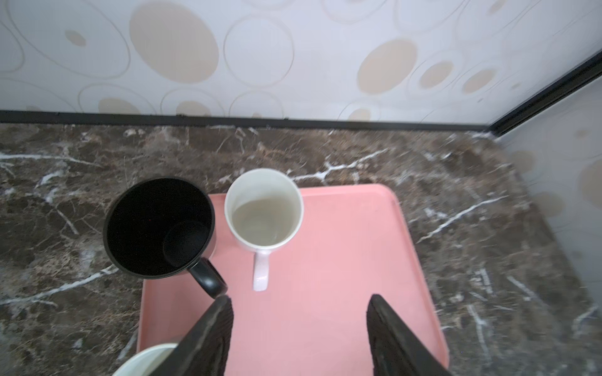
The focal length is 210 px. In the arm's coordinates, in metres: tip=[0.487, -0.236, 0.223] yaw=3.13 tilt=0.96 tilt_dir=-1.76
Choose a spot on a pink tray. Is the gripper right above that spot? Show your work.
Pink tray: at (325, 260)
Where the gripper would land: (260, 304)
Offset right in the image: about 0.091 m
Offset up in the image: about 0.054 m
Image right, in the arm's axes = (cos(yaw), sin(yaw)) = (cos(3.13), sin(3.13)) = (-1.000, 0.012)
Image up, in the arm's axes = (-sin(yaw), cos(yaw)) = (-0.012, -1.000)
Move = offset right * image right + offset up * image up = 0.091 * (-1.000, 0.012) + 0.054 * (-0.012, -1.000) = (-0.092, -0.053) m
Target = tip + move = (0.487, -0.236) + (-0.092, -0.053) = (0.395, -0.289) m
Distance to move = sqrt((-0.092)^2 + (-0.053)^2) = 0.106 m
Lined up (within 0.02 m)? 0.106 >= 0.02, so no
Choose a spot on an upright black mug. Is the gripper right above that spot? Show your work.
Upright black mug: at (160, 228)
Where the gripper would land: (260, 304)
Offset right in the image: about -0.129 m
Offset up in the image: about 0.077 m
Image right, in the arm's axes = (cos(yaw), sin(yaw)) = (cos(3.13), sin(3.13)) = (-1.000, 0.012)
Image up, in the arm's axes = (-sin(yaw), cos(yaw)) = (-0.012, -1.000)
Move = offset right * image right + offset up * image up = -0.129 * (-1.000, 0.012) + 0.077 * (-0.012, -1.000) = (0.128, -0.079) m
Target = tip + move = (0.487, -0.236) + (0.128, -0.079) = (0.615, -0.315) m
Distance to move = sqrt(0.128^2 + (-0.079)^2) = 0.150 m
Lined up (within 0.02 m)? 0.150 >= 0.02, so no
